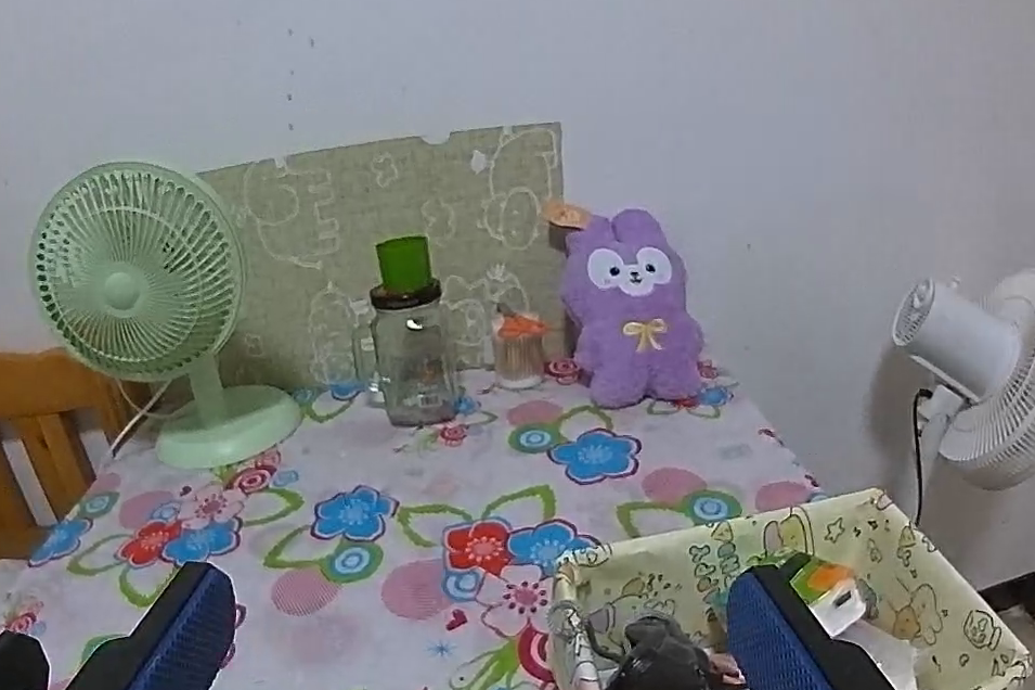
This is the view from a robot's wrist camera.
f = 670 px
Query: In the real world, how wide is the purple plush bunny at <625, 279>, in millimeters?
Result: Around 118 millimeters, I'd say.
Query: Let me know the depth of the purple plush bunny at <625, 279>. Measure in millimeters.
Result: 673 millimeters.
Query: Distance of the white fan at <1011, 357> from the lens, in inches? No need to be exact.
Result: The white fan at <1011, 357> sits about 24 inches away.
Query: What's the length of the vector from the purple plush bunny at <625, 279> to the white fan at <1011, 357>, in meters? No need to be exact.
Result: Approximately 0.49 meters.
